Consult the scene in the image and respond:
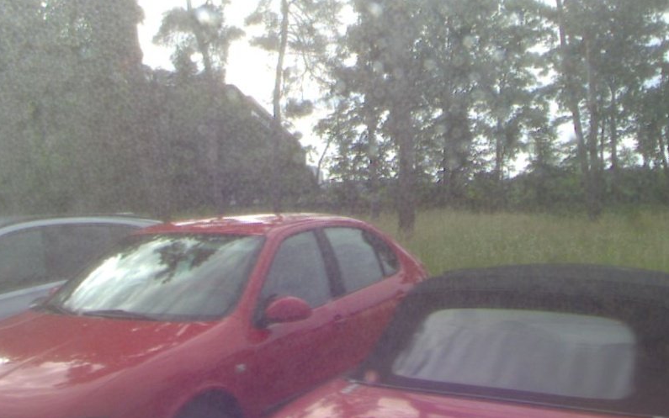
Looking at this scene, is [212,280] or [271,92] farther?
[271,92]

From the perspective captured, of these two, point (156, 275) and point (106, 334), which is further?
point (156, 275)

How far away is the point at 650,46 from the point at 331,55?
19960mm

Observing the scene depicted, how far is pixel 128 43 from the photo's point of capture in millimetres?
13492

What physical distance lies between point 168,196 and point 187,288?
37.0ft

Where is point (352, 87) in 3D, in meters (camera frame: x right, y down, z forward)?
(1.16, -8.40, 59.42)

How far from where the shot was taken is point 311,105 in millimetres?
59373

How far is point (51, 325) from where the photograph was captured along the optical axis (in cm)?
418

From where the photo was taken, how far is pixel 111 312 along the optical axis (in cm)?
431

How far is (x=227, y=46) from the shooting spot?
14.5 meters

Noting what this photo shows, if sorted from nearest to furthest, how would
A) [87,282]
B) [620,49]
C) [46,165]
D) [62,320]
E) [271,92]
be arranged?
1. [62,320]
2. [87,282]
3. [46,165]
4. [620,49]
5. [271,92]

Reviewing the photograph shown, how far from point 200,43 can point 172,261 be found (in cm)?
846

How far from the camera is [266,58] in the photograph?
5973 centimetres

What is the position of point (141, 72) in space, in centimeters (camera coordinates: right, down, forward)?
(-359, -243, 1517)

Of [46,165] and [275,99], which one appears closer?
[46,165]

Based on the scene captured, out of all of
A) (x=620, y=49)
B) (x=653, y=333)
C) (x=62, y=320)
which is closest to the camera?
(x=653, y=333)

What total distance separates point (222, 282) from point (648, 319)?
3375 mm

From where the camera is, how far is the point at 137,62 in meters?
16.6

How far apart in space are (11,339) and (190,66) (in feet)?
33.4

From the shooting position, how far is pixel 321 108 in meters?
57.6

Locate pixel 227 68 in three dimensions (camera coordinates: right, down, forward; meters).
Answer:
(-1.91, -2.40, 14.63)

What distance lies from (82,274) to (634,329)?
3.41 meters

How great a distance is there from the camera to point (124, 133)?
1474 cm
